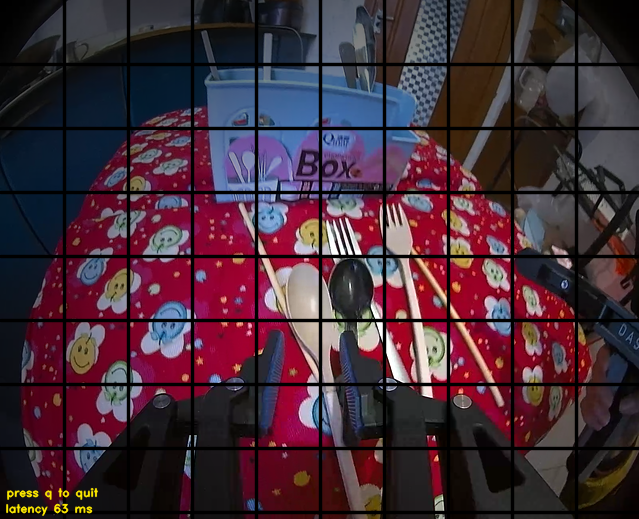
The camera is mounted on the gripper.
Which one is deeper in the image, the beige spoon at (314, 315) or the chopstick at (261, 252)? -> The chopstick
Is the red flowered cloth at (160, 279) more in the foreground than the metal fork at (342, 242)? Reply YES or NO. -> YES
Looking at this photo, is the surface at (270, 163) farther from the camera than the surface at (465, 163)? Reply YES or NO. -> NO
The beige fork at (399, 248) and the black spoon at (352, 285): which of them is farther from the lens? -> The beige fork
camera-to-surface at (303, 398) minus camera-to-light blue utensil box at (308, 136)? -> Approximately -0.043 metres
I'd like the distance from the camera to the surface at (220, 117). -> Approximately 0.141 metres
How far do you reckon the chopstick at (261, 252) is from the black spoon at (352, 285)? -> Approximately 0.066 metres
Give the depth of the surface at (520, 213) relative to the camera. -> Approximately 0.425 metres
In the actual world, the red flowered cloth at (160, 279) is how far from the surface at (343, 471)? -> Approximately 0.167 metres
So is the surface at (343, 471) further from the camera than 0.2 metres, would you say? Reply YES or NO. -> NO
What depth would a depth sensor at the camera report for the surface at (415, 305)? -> Approximately 0.158 metres
